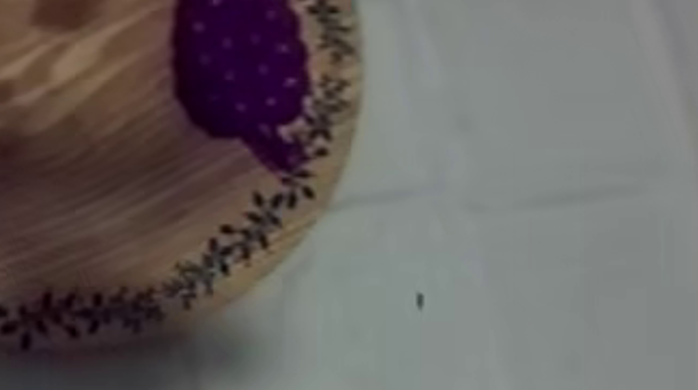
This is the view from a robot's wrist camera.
From where this photo was taken, how far away is the grapes seen at <246, 54> (centimetres)? No need to be exact.
38 centimetres.
Where along the depth axis is the surface at <619, 203>, counting from the camera (centimetres)? No need to be exact.
51 centimetres.
Camera-to-surface at <16, 67> range (centimetres)? No need to be exact.
38 centimetres.
Is it the case that the surface at <500, 130> lies farther from the camera than the surface at <85, 231>? True or false?
True.
Range to the surface at <145, 225> (centimetres)? No need to be exact.
39 centimetres.
Along the viewing direction, how far away is the surface at <356, 238> (centimetres)? No need to be exact.
44 centimetres.
Any idea how far the surface at <285, 29> is from the surface at <16, 67> (centimetres)? No need to be exact.
13 centimetres.
Range to the surface at <285, 29> (centimetres)? No need to be exact.
39 centimetres.
